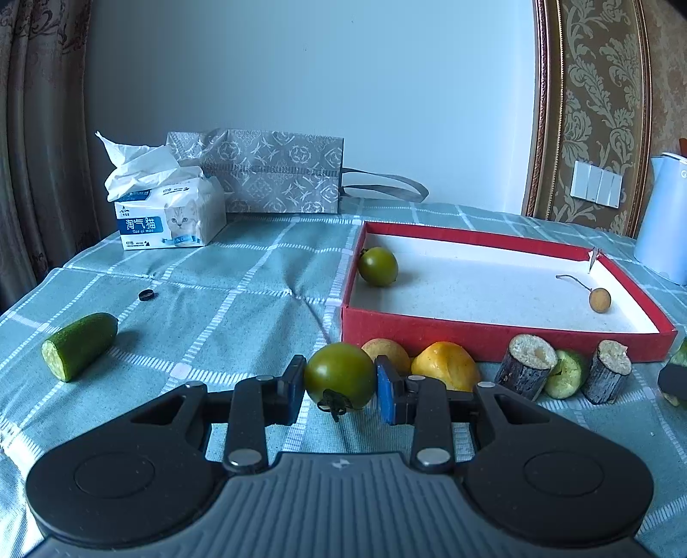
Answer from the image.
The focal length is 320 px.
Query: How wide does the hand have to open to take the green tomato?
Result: 1.2 inches
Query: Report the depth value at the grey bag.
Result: 17.9 inches
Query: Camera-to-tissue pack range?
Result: 13.3 inches
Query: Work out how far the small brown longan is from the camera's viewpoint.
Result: 9.7 inches
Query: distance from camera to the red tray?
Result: 7.4 inches
